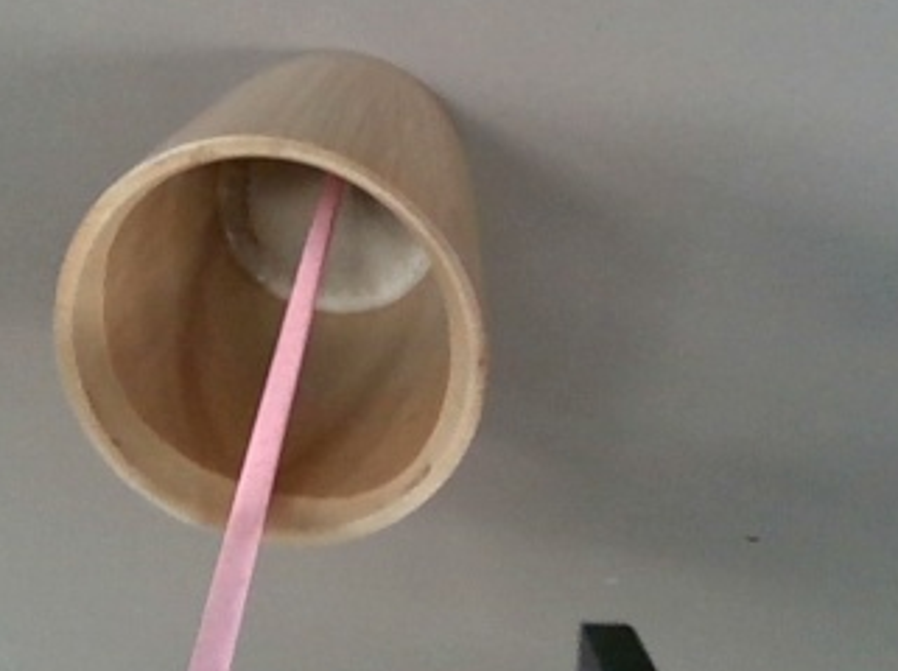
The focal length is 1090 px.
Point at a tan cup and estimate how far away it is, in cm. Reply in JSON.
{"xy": [169, 311], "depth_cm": 26.0}
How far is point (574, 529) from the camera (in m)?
0.35
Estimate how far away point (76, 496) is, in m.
0.36
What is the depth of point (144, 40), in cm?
31.3
